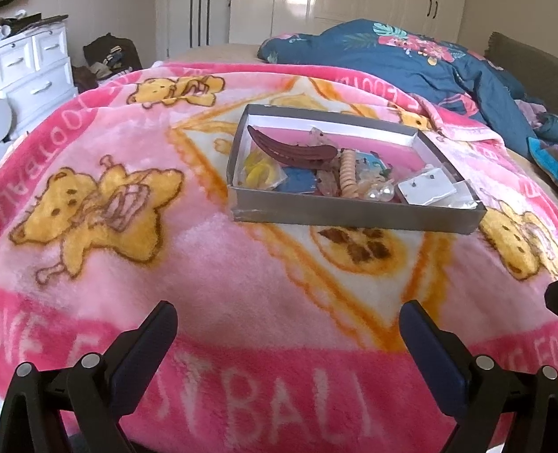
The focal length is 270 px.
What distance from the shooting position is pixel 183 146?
35.0cm

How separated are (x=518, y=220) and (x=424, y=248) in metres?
0.246

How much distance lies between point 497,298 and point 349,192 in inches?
7.78

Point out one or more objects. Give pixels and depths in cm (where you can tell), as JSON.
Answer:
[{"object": "beaded band", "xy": [347, 171]}, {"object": "shallow grey box", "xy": [353, 213], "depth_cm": 25.4}, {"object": "pink bear-print blanket", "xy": [109, 213], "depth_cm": 24.1}, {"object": "dark red hair clip", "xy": [293, 150], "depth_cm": 28.3}, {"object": "blue floral duvet", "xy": [411, 63], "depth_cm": 55.6}]

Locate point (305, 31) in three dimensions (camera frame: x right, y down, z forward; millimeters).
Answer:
(243, -1880, 2131)

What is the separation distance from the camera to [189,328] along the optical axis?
0.555 feet

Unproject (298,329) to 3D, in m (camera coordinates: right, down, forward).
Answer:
(0.013, 0.072, 0.181)

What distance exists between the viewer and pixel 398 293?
209 millimetres

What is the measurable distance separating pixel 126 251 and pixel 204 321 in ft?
0.298

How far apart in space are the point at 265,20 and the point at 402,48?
214.8 cm

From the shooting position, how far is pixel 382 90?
0.564 metres

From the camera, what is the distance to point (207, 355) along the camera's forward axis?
6.13 inches

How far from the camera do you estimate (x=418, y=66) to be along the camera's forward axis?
0.556 meters

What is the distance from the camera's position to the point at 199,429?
0.397 feet

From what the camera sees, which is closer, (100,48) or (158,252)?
(158,252)

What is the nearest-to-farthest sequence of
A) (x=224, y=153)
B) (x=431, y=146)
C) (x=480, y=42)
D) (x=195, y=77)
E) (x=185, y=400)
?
(x=185, y=400), (x=224, y=153), (x=431, y=146), (x=195, y=77), (x=480, y=42)

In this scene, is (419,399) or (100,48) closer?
(419,399)

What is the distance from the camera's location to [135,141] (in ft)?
1.156
